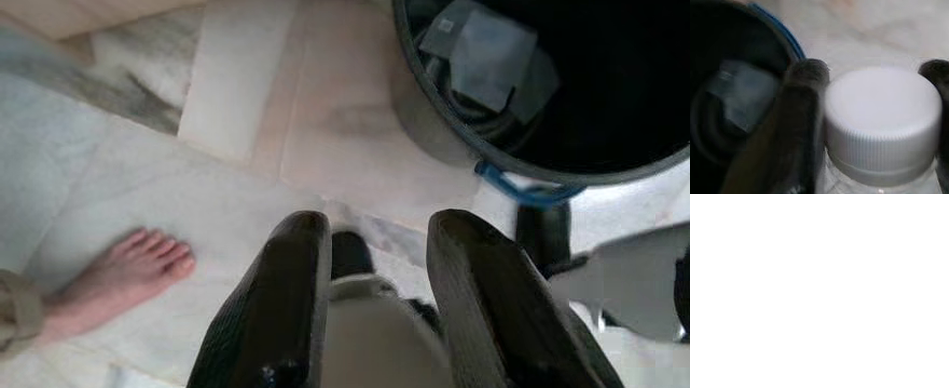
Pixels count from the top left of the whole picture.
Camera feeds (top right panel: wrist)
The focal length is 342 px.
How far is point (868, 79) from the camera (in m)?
0.087
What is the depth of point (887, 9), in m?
0.791
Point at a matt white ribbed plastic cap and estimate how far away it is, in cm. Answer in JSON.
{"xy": [883, 112], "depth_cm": 7.6}
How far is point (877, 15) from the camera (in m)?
0.787
